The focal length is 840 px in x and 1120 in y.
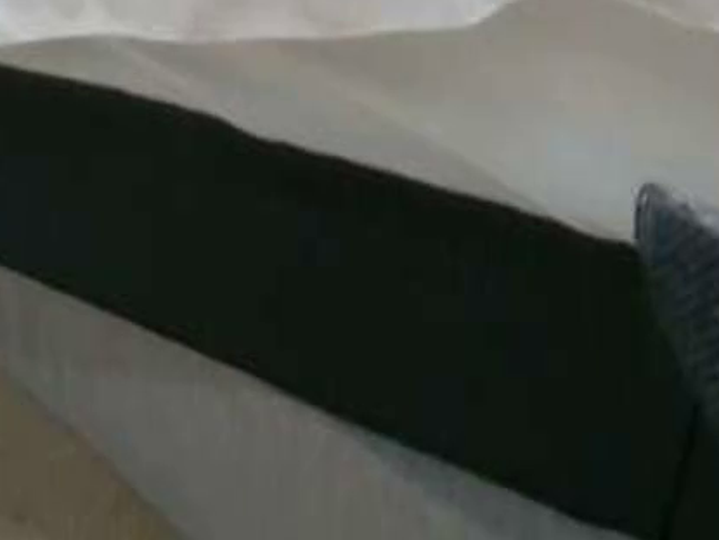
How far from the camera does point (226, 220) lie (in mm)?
477

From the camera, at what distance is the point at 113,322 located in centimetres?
61.1

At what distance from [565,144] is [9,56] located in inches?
12.14

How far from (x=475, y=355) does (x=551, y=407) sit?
41 mm

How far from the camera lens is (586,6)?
0.326m

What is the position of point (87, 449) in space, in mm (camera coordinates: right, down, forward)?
(-230, 115, 700)

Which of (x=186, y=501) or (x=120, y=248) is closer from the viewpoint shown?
(x=120, y=248)

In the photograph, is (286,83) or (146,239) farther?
(146,239)

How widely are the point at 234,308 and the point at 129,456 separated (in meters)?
0.210

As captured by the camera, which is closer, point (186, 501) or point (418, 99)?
point (418, 99)

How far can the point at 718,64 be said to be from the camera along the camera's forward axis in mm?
316

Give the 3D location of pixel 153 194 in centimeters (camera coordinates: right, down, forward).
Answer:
(-12.1, -3.3, 48.6)

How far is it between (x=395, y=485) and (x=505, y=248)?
131 mm

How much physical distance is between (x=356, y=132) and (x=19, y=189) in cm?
24.2

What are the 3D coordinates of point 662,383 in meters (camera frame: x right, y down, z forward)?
(0.138, 0.039, 0.421)

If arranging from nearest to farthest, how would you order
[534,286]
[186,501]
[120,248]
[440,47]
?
1. [440,47]
2. [534,286]
3. [120,248]
4. [186,501]

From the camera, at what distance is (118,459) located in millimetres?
664

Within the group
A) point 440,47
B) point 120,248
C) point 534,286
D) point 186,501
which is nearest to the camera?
point 440,47

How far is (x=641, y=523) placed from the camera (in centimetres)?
44.7

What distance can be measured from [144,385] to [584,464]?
0.310m

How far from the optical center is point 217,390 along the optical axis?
21.98 inches

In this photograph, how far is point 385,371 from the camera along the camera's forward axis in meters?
0.474

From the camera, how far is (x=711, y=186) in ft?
1.119
